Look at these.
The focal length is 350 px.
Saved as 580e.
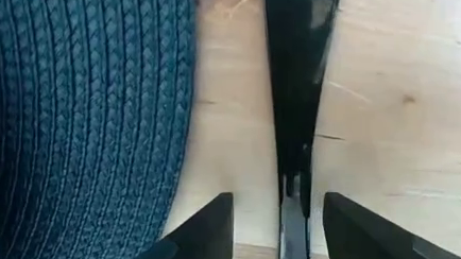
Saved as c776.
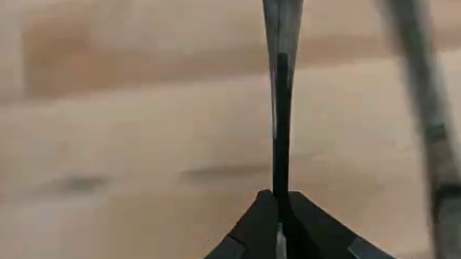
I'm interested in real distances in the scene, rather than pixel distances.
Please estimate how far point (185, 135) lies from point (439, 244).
Best guess: 4.9 inches.

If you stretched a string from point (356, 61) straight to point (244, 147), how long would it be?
It comes to 2.5 inches.

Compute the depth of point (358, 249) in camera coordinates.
It's about 2.6 inches away.

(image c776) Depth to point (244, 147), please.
About 6.0 inches.

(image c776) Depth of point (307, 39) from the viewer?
Looks like 6.1 inches.

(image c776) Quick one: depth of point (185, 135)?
Point (185, 135) sits about 6.0 inches away.

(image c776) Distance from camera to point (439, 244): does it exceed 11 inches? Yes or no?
No.

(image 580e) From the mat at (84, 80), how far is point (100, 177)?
About 1.2 inches apart.

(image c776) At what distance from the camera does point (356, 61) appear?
I'd estimate 6.0 inches.

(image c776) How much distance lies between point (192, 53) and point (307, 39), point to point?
That's roughly 2.0 inches.

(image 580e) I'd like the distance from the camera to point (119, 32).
3.7 inches, roughly.

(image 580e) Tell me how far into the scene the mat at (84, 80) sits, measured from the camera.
Around 3.9 inches.

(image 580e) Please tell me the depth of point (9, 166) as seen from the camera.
About 4.3 inches.

